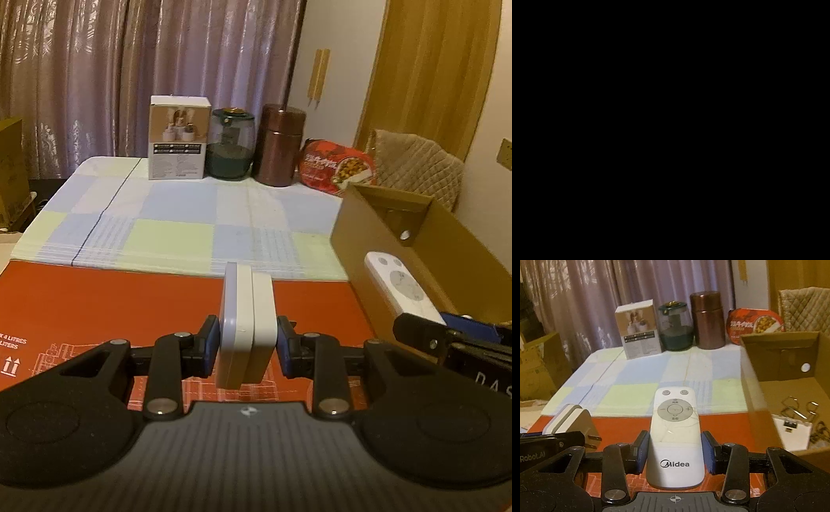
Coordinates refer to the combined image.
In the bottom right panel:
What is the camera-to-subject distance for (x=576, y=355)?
73.02 inches

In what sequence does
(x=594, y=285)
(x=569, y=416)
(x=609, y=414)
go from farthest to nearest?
1. (x=594, y=285)
2. (x=609, y=414)
3. (x=569, y=416)

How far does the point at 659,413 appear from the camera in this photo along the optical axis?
161mm

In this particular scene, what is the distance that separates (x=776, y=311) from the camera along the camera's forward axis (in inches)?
27.57

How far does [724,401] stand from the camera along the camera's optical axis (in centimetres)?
46.3

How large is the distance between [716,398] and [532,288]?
2.099 m

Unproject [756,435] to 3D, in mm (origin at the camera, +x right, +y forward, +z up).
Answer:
(134, 315, -81)

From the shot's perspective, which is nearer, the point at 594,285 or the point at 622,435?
the point at 622,435

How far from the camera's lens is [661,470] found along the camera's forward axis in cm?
12.1

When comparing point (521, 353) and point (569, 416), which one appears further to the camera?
point (521, 353)

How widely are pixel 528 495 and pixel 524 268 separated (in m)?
2.331

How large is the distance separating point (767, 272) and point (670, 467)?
78.8cm

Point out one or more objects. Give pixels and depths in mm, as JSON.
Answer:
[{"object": "red food tray", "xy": [755, 325], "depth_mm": 639}, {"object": "brown canister", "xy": [707, 319], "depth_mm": 660}, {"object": "checked sheet", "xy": [648, 372], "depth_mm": 639}, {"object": "dark green jar", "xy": [675, 327], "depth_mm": 695}, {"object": "white Midea remote", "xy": [675, 432], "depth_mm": 143}, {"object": "white product box", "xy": [638, 327], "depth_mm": 684}]

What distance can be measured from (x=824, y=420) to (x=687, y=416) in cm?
35.2

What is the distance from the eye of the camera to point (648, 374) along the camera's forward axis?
2.050 feet

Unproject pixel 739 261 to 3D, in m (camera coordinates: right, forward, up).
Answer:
(0.358, 0.952, 0.692)

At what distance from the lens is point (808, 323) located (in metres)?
0.643

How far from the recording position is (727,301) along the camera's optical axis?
4.804 ft
